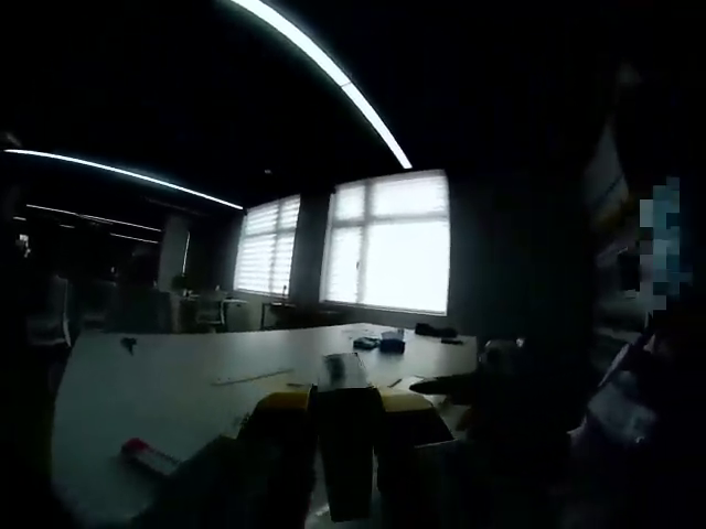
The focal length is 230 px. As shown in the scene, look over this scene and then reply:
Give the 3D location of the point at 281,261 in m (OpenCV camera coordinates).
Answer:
(-1.161, -0.312, 3.852)

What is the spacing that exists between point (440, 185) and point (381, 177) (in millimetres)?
854

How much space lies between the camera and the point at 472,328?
6.982 ft

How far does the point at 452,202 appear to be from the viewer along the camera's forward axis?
2.370 metres

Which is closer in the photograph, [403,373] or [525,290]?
[403,373]

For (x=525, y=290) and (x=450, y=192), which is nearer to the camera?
(x=525, y=290)

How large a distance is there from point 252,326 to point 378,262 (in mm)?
2334

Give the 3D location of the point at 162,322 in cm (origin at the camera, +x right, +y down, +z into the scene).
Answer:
(-113.0, 25.5, 105.7)

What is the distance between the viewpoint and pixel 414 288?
101.83 inches

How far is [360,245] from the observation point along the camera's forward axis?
303.9 cm

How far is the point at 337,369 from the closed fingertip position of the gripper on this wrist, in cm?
0.5

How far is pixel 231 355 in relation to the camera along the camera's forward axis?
0.783 m

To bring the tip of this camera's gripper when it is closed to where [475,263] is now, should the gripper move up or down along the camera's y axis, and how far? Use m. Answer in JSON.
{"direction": "up", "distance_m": 0.218}

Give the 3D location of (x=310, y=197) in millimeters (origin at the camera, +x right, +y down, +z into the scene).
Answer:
(-645, -1338, 3602)

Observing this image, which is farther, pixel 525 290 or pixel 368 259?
pixel 368 259

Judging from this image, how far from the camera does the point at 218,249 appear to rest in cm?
511.8

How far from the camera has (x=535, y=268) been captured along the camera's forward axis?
5.835ft

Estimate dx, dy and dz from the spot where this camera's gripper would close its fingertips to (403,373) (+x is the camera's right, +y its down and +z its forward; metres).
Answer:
(0.200, 0.296, 0.683)

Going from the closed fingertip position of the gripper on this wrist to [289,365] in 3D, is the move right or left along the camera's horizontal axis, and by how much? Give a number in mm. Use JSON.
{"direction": "left", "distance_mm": 219}

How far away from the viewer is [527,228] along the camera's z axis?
184.1 centimetres

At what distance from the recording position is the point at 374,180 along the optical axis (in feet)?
9.905

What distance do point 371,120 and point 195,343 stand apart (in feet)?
6.767

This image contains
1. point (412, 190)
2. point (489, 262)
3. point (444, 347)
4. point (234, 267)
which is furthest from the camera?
point (234, 267)

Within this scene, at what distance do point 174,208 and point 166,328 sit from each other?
4.876 m

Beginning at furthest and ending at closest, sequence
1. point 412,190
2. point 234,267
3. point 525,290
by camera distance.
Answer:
point 234,267 → point 412,190 → point 525,290

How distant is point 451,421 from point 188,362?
30.97 inches

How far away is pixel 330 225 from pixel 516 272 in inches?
99.56
